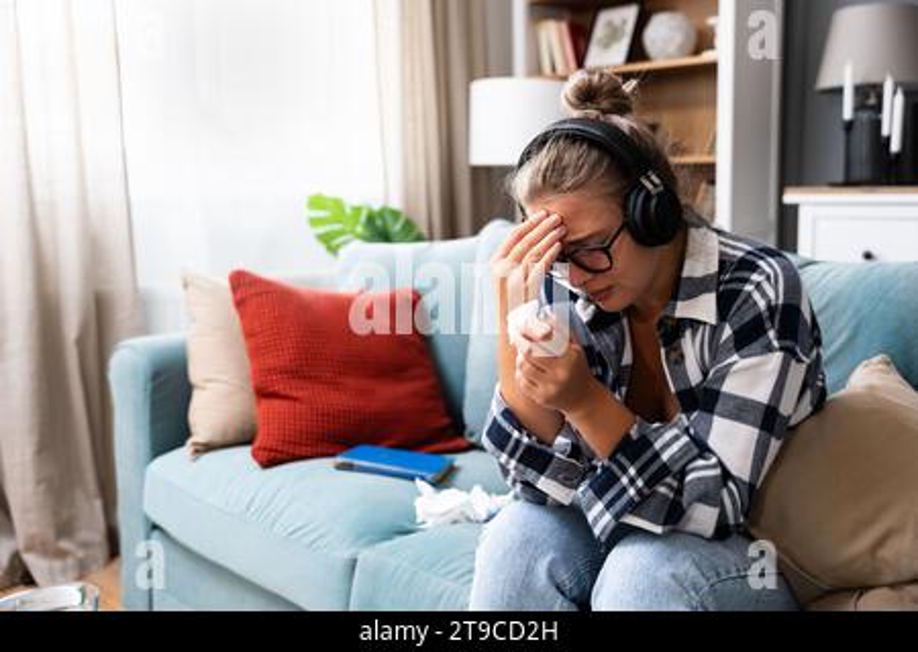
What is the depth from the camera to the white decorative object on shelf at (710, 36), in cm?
264.9
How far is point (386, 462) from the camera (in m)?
1.58
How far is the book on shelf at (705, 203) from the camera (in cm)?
249.8
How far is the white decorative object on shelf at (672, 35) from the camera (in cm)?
266.8
